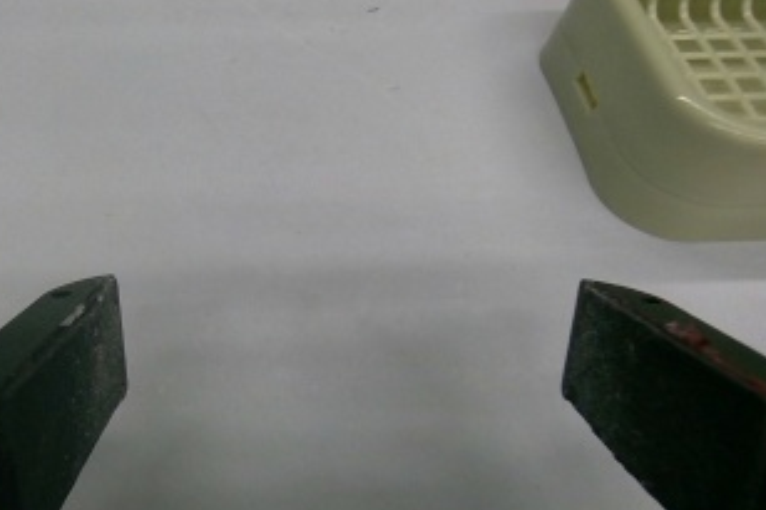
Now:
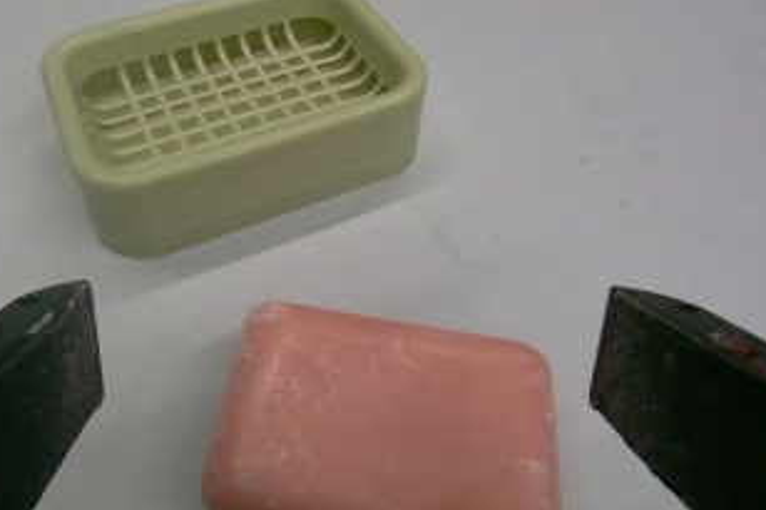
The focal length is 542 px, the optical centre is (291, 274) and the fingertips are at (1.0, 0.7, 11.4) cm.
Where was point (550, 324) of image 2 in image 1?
out of view
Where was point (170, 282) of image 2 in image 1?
[701, 278]
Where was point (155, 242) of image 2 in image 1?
[698, 223]
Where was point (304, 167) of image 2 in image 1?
out of view
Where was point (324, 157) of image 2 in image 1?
out of view
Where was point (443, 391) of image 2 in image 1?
out of view
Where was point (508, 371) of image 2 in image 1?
out of view
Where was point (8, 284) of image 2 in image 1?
[489, 215]
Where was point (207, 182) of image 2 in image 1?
out of view
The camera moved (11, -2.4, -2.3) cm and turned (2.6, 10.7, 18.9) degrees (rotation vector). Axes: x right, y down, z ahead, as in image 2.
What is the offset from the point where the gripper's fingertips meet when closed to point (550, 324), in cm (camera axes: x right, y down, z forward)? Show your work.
In image 1: out of view, so can't triangulate
Depth by eye: about 16.5 cm
Right of the camera = (x - centre x) * depth / focal length = (550 - 291) * 16.5 / 542 = 7.9 cm
Down from the camera = (y - centre y) * depth / focal length = (324 - 274) * 16.5 / 542 = 1.5 cm
Offset = (right, down, depth) - fingertips = (7.9, 1.5, 16.5) - (1.0, 0.7, 11.4) = (6.9, 0.8, 5.1) cm
Between the fingers? no
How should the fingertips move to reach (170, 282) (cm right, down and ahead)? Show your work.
In image 1: (701, 278)
Lens distortion: small
With the camera's turn undone = (701, 278) rotated by (-2.6, -10.7, -18.9) degrees = (546, 198)
Parallax in x = 546 - 170 = 376 px
Pixels from centre = 546 - 291 = 255 px
Depth = (focal length * move right - pixels from centre * move ahead) / parallax = (542 * 11 - 255 * (-2.3)) / 376 = (5962 - (-586.5)) / 376 = 6548.5 / 376 = 17.4 cm
Right of the camera = (x - centre x) * depth / focal length = (170 - 291) * 17.4 / 542 = -3.9 cm
Down from the camera = (y - centre y) * depth / focal length = (282 - 274) * 17.4 / 542 = 0.3 cm
Offset = (right, down, depth) - fingertips = (-3.9, 0.3, 17.4) - (1.0, 0.7, 11.4) = (-4.9, -0.4, 6.0) cm
Between the fingers? no
